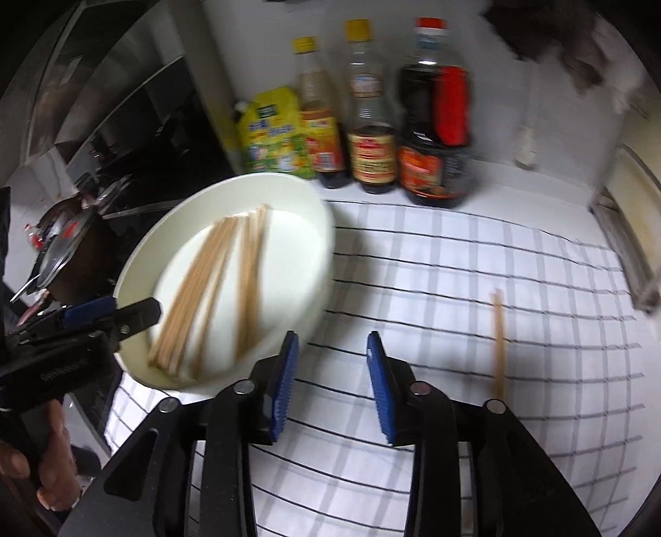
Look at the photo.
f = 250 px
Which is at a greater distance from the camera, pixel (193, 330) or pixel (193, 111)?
That would be pixel (193, 111).

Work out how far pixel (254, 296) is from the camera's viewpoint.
Roughly 26.1 cm.

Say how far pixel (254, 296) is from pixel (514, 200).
The distance is about 40.0 cm.

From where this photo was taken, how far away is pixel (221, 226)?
Roughly 34.4 cm from the viewpoint.

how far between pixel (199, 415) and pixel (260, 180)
Best guess: 30.9 cm.

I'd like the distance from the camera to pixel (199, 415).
Maybe 6.6 cm.

